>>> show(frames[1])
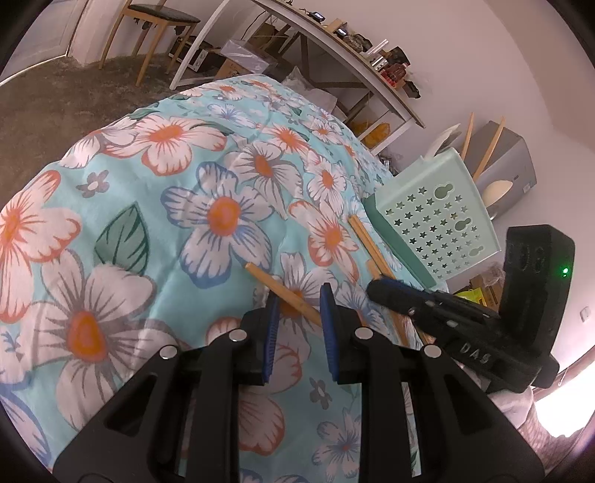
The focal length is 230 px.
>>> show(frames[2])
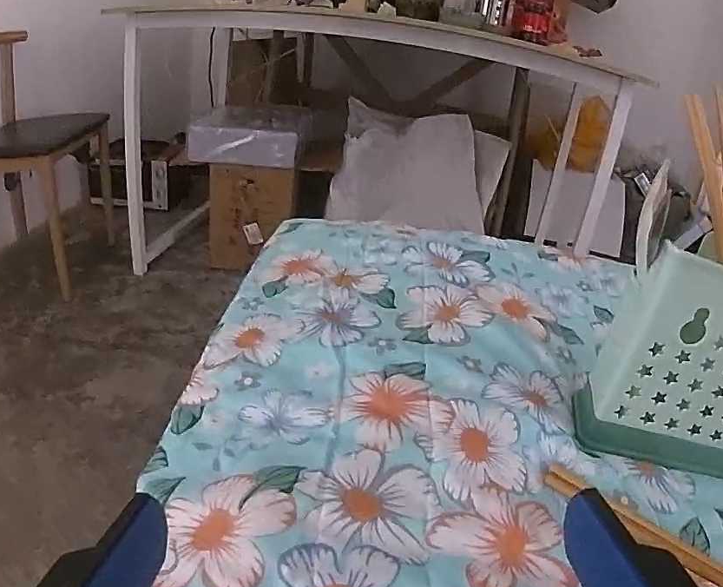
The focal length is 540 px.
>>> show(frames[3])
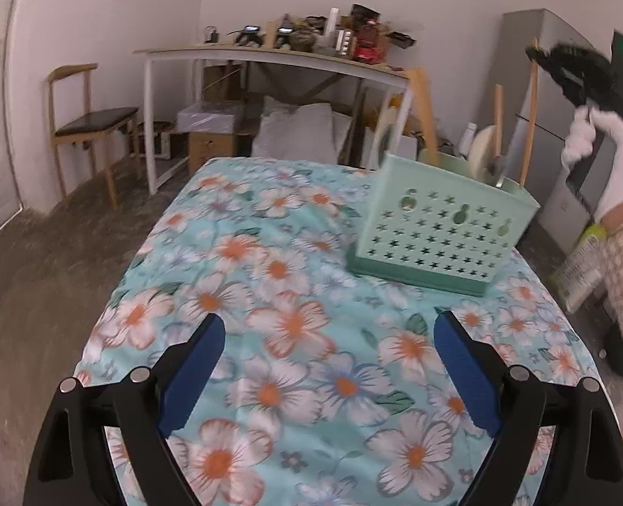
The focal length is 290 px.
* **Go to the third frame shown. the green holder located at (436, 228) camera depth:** 27.7 centimetres
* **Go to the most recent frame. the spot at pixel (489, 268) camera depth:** 29.9 centimetres
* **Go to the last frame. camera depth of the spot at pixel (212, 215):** 34.4 centimetres
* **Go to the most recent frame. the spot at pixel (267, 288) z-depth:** 25.9 centimetres
